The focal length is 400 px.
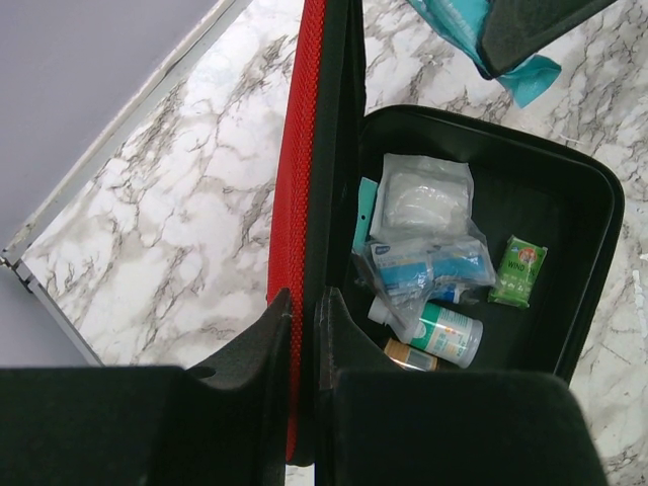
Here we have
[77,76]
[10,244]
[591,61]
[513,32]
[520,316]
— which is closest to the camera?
[513,32]

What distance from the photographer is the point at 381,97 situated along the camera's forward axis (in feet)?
1.47

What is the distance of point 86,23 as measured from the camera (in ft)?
1.38

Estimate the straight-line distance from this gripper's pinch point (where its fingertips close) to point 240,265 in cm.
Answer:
31.3

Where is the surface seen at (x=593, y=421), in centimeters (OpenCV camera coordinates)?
(24.6, 16.0, 36.3)

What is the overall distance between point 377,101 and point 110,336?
0.41 meters

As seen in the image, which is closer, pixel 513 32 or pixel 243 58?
pixel 513 32

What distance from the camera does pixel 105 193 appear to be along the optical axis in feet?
1.63

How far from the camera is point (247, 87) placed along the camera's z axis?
48.1 centimetres

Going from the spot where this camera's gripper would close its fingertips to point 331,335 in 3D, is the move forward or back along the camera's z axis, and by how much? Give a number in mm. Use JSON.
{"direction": "back", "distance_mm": 52}

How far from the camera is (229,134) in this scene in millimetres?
476

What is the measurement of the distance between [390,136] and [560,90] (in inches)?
7.57

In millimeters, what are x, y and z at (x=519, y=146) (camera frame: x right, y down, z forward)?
(162, -86, 332)

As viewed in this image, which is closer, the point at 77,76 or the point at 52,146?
the point at 77,76

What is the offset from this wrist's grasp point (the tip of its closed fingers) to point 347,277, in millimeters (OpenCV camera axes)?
(27, 11, 246)

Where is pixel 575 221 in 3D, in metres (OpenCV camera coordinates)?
(0.231, -0.025, 0.367)

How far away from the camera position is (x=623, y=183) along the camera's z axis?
388 mm

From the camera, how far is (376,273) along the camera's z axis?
14.33 inches

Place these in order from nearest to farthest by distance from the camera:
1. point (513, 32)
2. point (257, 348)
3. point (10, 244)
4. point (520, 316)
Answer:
point (257, 348) → point (513, 32) → point (520, 316) → point (10, 244)

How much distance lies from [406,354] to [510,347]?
0.344 ft

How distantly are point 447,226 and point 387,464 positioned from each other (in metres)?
0.35

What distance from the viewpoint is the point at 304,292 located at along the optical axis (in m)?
0.12

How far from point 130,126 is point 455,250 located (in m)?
0.43

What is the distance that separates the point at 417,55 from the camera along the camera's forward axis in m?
0.45

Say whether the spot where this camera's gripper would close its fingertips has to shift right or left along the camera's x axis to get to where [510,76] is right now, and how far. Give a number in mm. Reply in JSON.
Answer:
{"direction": "right", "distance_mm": 70}

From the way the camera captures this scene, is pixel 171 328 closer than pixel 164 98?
Yes

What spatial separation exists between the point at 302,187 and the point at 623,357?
0.40 m
